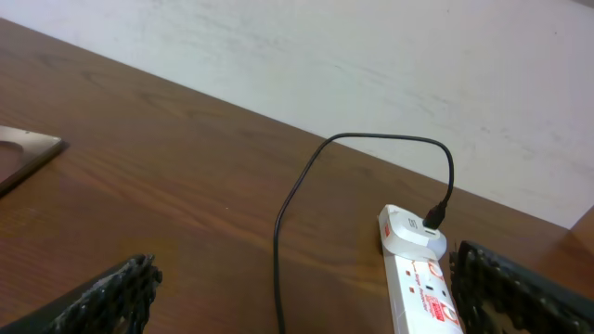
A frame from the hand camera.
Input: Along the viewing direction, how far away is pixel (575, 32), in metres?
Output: Close to 0.477 m.
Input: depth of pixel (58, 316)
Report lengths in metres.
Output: That's 0.062 m.
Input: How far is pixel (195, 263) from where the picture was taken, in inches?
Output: Looks like 11.1 in.
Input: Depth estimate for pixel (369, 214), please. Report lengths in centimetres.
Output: It's 43.8 cm away.
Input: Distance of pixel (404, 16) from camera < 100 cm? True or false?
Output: True
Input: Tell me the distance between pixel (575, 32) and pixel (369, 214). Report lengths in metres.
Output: My estimate is 0.444 m.
